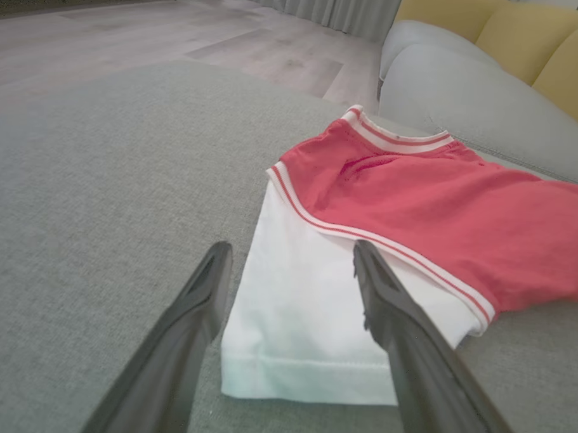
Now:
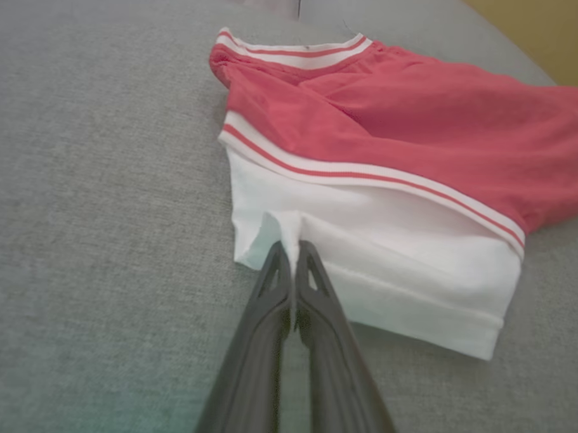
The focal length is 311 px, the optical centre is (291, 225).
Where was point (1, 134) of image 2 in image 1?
[229, 207]
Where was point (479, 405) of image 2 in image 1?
out of view
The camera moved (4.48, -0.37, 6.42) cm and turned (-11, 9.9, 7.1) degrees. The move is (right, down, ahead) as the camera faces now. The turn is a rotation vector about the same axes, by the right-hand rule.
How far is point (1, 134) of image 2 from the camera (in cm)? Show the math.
In image 1: (229, 207)
Lens distortion: too large to triangulate
Depth ≈ 12.7 cm
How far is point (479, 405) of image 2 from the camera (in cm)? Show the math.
In image 1: out of view, so can't triangulate
Depth ≈ 11.7 cm
